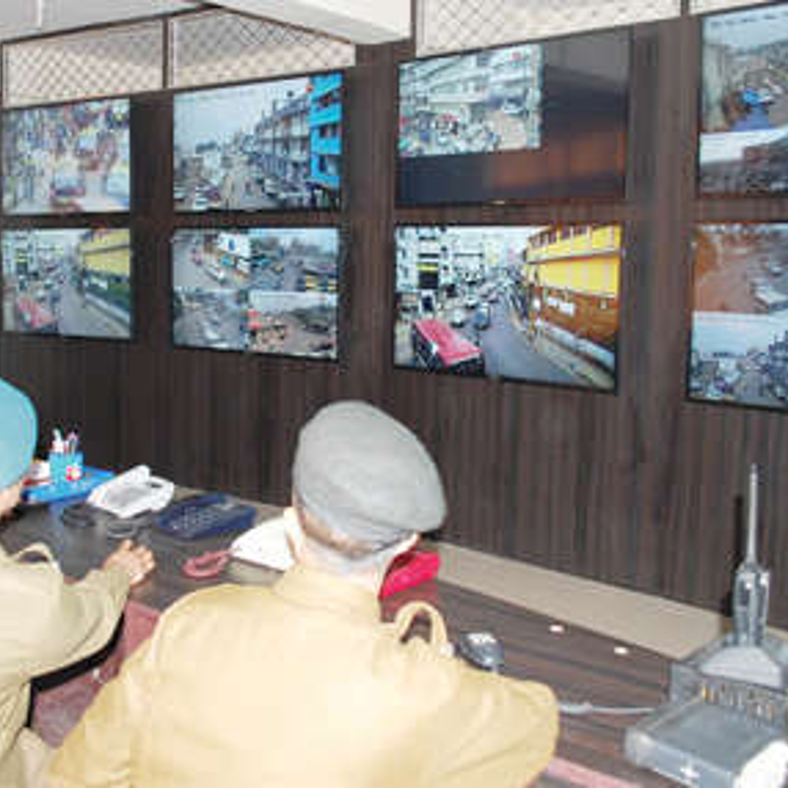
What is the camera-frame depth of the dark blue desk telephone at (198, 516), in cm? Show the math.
Edge pixels: (151, 525), (254, 507)
True size across the line of sight ≈ 29.1 cm
Size in the image = √((254 − 151)² + (525 − 507)²) = 105 px
Focal length ≈ 960 px
Depth = focal length × true size ÷ size in the image = 960 × 29.1 ÷ 105 = 266.1 cm
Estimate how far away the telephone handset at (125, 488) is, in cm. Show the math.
Edge pixels: (86, 500), (174, 485)
True size across the line of sight ≈ 26.8 cm
Size in the image = √((174 − 86)² + (500 − 485)²) = 89 px
Depth = focal length × true size ÷ size in the image = 960 × 26.8 ÷ 89 = 289.1 cm
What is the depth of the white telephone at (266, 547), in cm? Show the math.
Edge pixels: (231, 551), (292, 551)
True size across the line of sight ≈ 15.2 cm
Size in the image = 292 − 231 = 61 px
Depth = focal length × true size ÷ size in the image = 960 × 15.2 ÷ 61 = 239.2 cm
